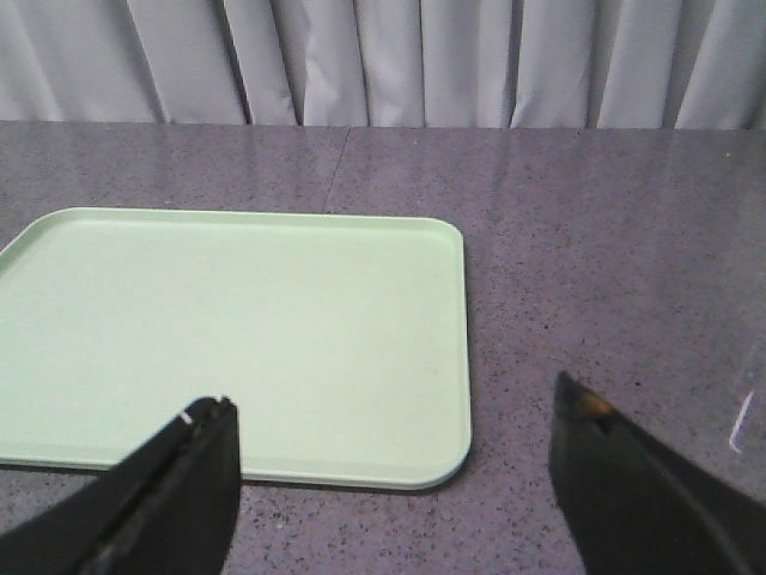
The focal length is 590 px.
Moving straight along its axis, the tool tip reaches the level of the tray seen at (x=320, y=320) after 11 in.
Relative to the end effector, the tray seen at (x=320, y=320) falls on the left.
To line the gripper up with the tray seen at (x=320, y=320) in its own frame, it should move 2 in left and 4 in down.
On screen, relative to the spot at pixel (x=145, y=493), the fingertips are higher.
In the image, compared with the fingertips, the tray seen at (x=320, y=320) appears higher.
